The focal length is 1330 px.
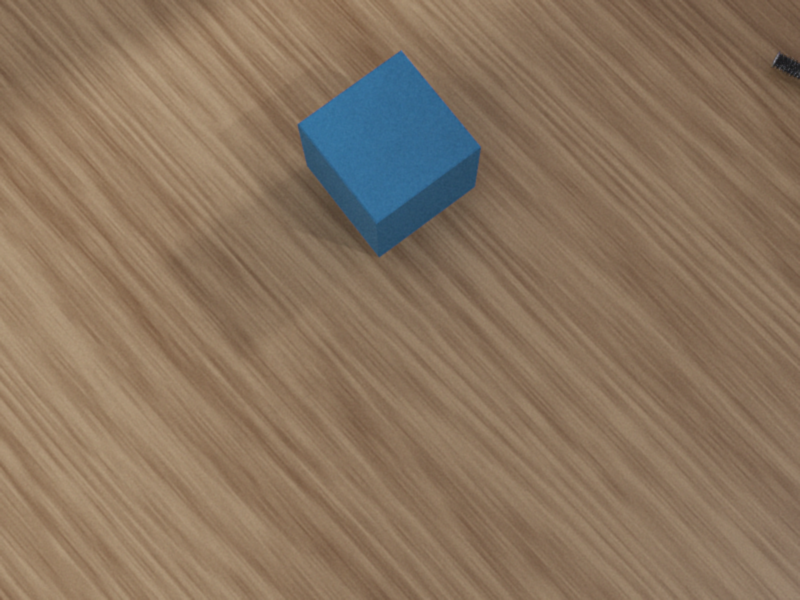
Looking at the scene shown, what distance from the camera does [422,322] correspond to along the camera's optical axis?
0.33m

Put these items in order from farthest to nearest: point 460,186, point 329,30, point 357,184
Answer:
1. point 329,30
2. point 460,186
3. point 357,184

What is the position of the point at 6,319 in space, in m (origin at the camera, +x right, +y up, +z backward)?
(-0.098, -0.005, -0.330)

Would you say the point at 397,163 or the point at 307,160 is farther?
the point at 307,160

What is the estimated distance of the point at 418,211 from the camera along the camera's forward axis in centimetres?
31.9

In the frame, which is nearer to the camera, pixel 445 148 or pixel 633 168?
pixel 445 148

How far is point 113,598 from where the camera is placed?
314 millimetres

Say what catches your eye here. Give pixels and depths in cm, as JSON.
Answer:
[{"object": "block", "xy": [390, 153], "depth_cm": 30.7}]

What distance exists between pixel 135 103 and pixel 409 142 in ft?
0.26

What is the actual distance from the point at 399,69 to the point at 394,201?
3.2 cm

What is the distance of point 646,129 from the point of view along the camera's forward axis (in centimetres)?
34.0

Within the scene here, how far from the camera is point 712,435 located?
12.67 inches

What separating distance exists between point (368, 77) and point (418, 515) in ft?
0.34

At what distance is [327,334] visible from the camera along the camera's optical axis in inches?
12.92

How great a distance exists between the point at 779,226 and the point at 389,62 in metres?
0.11

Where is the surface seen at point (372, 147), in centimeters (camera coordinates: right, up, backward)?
(-0.6, 3.5, -30.7)

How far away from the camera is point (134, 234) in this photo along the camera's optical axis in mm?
334

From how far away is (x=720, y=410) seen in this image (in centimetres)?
32.3
